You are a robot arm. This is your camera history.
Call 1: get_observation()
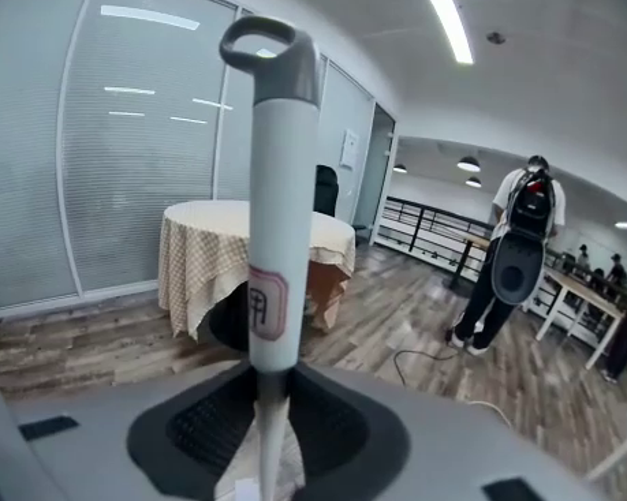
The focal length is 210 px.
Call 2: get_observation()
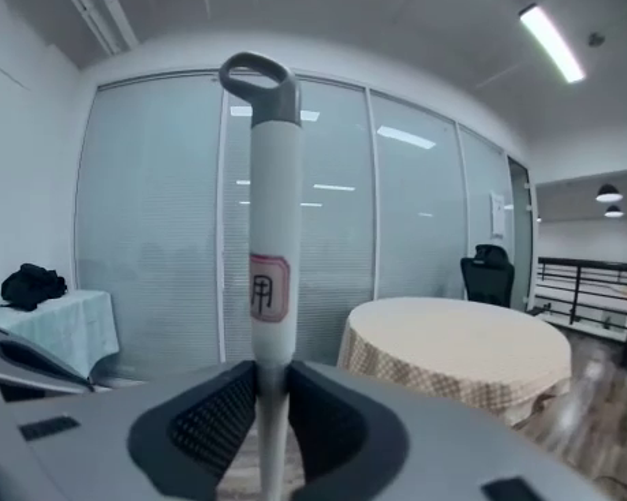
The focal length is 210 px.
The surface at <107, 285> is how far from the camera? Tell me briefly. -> 94.6cm or so.
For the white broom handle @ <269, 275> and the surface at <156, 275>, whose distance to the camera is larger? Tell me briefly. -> The surface at <156, 275>, it's more distant.
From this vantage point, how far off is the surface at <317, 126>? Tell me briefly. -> About 135.0cm.
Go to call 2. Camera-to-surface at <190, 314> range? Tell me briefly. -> I'd say 113.5cm.
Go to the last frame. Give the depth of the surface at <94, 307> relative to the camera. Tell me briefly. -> It's 79.1cm away.
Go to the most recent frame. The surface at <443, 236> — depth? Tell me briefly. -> Somewhere near 172.1cm.
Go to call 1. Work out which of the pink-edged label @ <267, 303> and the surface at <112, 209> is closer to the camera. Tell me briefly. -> Should be the pink-edged label @ <267, 303>.
